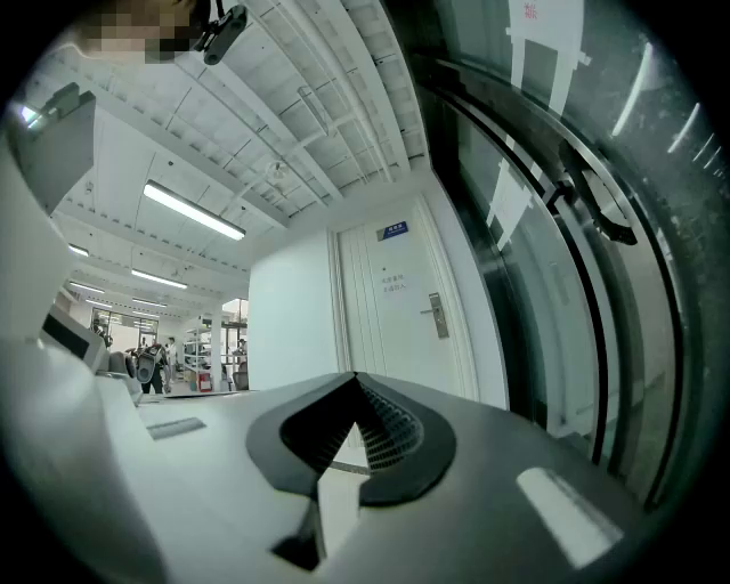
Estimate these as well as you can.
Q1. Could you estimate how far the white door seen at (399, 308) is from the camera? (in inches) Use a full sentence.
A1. The white door seen at (399, 308) is at a depth of 52.6 inches.

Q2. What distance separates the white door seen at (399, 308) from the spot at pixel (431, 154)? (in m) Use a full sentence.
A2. The estimated distance from the spot at pixel (431, 154) to the white door seen at (399, 308) is 1.396 meters.

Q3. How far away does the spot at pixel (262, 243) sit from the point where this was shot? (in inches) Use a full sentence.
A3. From the viewpoint of this photo, the spot at pixel (262, 243) is 95.1 inches away.

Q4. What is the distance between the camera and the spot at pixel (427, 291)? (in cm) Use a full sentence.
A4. The z-distance from the camera to the spot at pixel (427, 291) is 126.2 centimeters.

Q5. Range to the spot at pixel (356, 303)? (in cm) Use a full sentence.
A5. The estimated depth of the spot at pixel (356, 303) from the camera is 151.8 centimeters.

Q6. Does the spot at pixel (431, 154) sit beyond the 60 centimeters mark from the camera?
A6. Yes.

